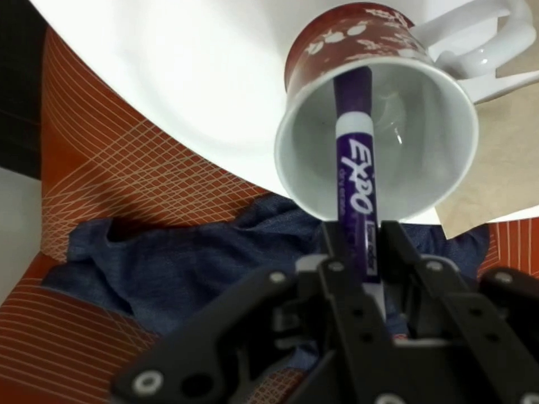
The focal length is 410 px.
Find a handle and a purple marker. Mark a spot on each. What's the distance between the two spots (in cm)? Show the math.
Handle: at (470, 65), depth ≈ 17.4 cm
Purple marker: at (355, 184), depth ≈ 16.9 cm
Difference in the image plane ≈ 7.0 cm
Depth difference = 17.4 - 16.9 = 0.5 cm
Distance = √(difference in the image plane² + depth difference²) = √(7.0² + 0.5²) = 7.0 cm
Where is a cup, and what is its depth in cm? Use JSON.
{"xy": [362, 34], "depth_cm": 19.0}
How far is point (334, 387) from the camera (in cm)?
8.3
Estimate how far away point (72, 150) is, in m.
0.64
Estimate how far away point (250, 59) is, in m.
0.26
